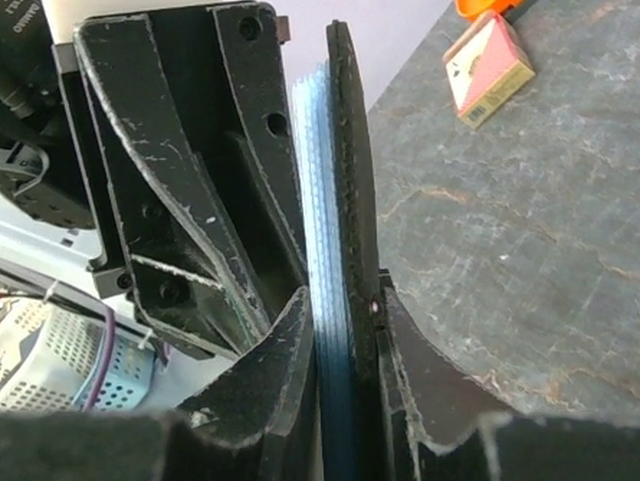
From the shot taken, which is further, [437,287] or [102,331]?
[102,331]

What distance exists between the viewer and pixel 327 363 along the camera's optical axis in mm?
106

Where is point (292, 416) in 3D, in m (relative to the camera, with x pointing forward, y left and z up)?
(0.076, 0.003, -0.021)

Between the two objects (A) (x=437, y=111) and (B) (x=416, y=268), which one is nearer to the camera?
(B) (x=416, y=268)

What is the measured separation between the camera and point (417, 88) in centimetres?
63.5

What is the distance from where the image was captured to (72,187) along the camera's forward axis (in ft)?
1.03

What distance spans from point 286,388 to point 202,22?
148 mm

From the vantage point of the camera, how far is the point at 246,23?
204 millimetres

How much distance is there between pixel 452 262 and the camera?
0.44 meters

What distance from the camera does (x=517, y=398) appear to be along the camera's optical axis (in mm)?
331

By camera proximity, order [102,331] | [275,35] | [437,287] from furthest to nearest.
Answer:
[102,331]
[437,287]
[275,35]

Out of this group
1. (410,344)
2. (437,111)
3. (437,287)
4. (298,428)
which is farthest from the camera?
(437,111)

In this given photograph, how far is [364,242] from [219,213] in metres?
0.08

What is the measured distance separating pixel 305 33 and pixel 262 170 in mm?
590

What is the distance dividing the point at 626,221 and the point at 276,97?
8.66 inches

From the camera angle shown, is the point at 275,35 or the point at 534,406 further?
the point at 534,406

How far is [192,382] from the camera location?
77.8 centimetres

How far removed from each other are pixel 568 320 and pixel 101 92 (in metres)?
0.26

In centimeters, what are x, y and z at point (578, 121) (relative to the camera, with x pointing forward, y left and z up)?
(39.9, -17.1, 7.8)

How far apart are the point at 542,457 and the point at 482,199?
430 millimetres

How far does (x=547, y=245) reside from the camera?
0.37 m

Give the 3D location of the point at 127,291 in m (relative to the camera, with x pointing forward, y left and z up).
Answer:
(0.226, 0.068, -0.018)

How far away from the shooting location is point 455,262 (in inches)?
17.15
